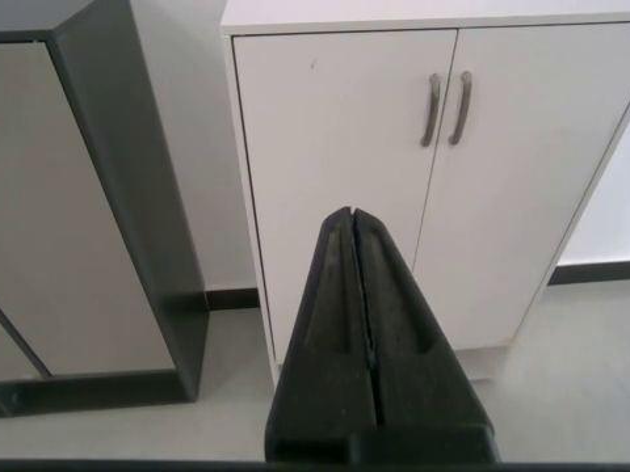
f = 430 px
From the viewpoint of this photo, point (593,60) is 393 mm away.
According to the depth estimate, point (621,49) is 387 mm from the camera.
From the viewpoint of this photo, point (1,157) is 401 mm away.
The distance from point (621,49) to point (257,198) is 370 mm.
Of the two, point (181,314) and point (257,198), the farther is point (181,314).
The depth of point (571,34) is 374 mm.
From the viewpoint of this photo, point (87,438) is 675 mm away.
